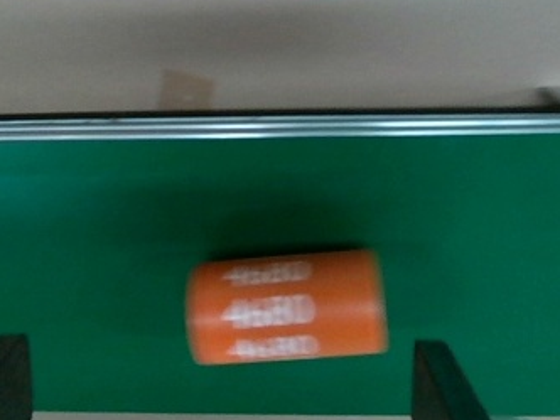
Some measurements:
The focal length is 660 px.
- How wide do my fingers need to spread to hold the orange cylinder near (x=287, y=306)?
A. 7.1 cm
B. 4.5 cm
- B
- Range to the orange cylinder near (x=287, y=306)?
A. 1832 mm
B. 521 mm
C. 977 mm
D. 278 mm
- D
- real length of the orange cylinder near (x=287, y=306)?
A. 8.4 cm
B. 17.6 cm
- A
